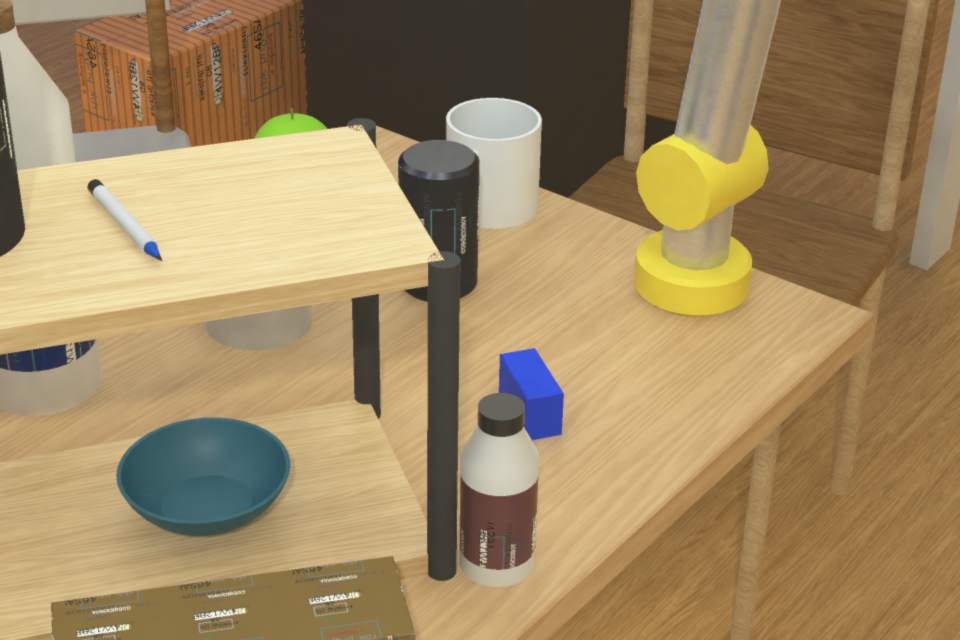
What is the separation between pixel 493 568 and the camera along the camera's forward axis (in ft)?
3.782

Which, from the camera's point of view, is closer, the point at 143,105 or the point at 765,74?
the point at 765,74

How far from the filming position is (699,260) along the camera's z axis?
143.5 centimetres

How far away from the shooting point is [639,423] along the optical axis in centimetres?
131.9

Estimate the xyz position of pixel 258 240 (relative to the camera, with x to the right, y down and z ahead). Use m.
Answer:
(-0.134, -0.048, 1.057)

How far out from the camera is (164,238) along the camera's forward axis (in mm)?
1057

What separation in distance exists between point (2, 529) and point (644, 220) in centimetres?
137.3

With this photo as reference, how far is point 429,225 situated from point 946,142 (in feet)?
6.129

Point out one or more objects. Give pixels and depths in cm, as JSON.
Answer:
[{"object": "mug", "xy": [501, 158], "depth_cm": 152.4}, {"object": "pen", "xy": [124, 218], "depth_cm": 105.8}]

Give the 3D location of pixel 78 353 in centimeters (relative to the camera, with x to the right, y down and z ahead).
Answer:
(-30.0, 2.5, 130.6)

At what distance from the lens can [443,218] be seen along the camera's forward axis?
4.620ft

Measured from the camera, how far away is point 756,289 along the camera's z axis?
148.3cm

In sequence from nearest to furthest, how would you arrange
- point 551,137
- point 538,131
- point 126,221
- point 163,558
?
point 126,221, point 163,558, point 538,131, point 551,137

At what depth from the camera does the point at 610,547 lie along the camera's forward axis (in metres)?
1.197

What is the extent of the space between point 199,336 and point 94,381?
0.105 m

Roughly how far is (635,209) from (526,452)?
4.417 feet

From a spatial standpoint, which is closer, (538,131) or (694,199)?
(694,199)

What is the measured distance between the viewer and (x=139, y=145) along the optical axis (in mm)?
2567
